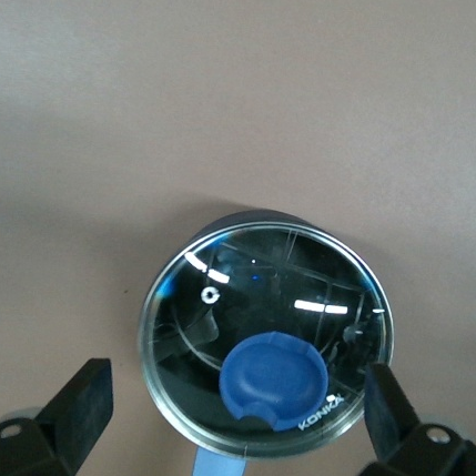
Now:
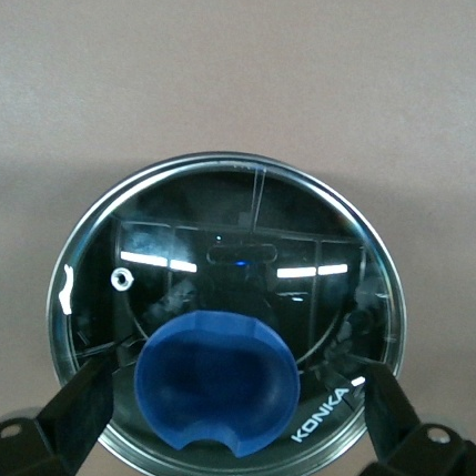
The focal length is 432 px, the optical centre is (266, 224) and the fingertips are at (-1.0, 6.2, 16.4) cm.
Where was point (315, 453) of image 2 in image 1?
[322, 436]
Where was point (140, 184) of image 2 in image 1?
[219, 236]
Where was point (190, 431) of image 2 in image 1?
[247, 408]
